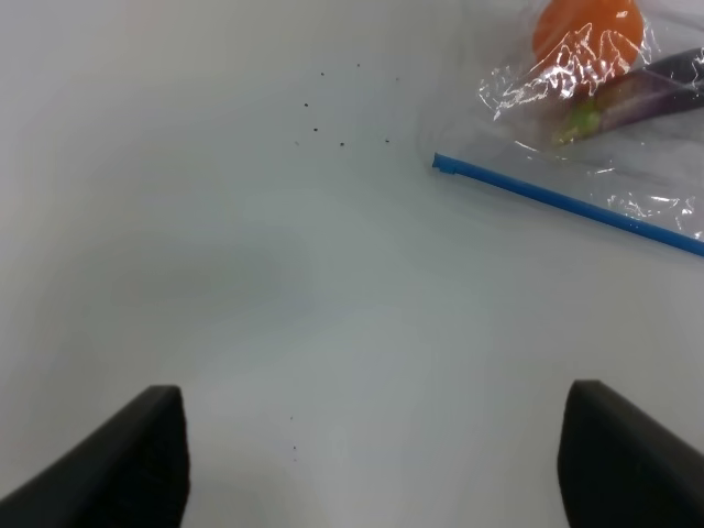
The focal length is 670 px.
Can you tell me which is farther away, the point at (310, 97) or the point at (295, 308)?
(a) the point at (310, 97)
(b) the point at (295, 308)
a
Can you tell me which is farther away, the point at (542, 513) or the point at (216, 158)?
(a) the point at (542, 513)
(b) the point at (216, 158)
b
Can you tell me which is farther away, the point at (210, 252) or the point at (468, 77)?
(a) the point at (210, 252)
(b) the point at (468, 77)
b
